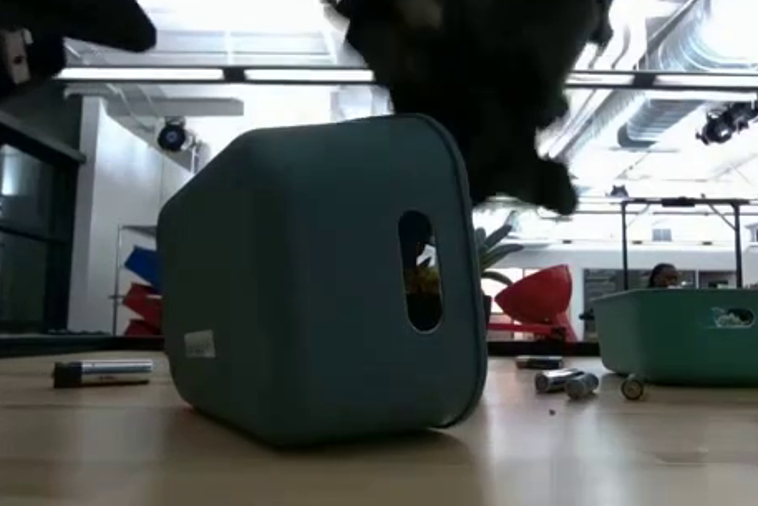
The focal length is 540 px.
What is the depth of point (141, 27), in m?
0.226
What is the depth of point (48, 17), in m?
0.222
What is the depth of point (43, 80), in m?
0.300
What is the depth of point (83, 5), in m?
0.216
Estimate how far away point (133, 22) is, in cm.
22.4
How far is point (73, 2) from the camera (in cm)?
21.5
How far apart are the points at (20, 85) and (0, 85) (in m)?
0.009
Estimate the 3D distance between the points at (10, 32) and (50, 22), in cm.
6.8
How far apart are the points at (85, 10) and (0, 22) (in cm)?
4.3
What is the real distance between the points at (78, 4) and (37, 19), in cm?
2.4
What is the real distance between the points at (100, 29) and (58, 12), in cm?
1.7
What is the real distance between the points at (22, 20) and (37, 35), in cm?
9.0
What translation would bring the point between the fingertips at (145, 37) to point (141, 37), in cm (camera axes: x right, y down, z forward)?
0.0, 0.2, -0.4
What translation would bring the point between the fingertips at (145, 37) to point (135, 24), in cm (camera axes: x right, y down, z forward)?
-0.1, -0.3, -0.6
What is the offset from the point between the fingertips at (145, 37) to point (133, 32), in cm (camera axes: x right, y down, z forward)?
-0.1, 0.1, -0.7
